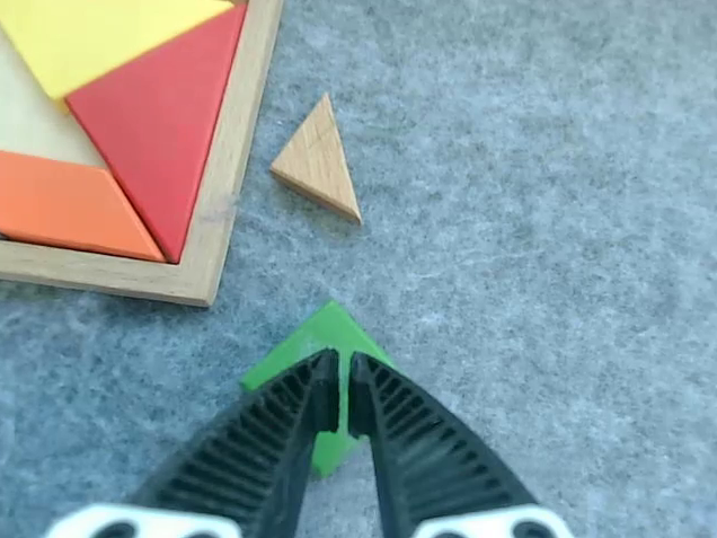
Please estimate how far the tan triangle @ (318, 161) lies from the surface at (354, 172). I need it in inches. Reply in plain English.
Close to 0.6 inches.
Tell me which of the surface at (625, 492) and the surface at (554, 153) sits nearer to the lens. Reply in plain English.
The surface at (625, 492) is closer.
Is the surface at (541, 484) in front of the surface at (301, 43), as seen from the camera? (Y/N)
Y
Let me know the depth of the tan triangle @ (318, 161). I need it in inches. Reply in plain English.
It's roughly 6.3 inches from the lens.
